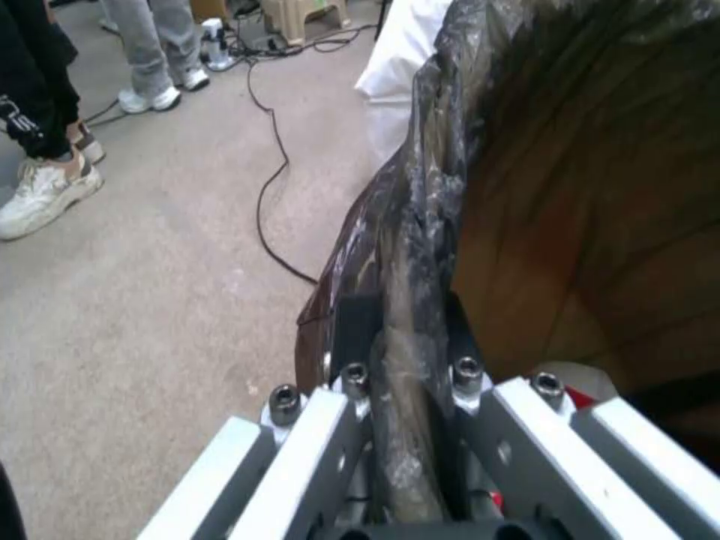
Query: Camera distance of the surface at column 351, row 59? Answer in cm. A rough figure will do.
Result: roughly 165 cm
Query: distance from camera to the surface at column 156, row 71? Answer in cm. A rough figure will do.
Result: roughly 148 cm
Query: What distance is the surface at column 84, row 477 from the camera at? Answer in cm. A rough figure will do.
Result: roughly 59 cm
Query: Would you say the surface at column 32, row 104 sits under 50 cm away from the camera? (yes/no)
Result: no
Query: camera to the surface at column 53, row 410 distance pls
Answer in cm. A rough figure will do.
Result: roughly 67 cm
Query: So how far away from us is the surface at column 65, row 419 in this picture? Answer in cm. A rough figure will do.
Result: roughly 65 cm
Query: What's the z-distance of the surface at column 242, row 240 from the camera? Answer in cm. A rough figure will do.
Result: roughly 93 cm
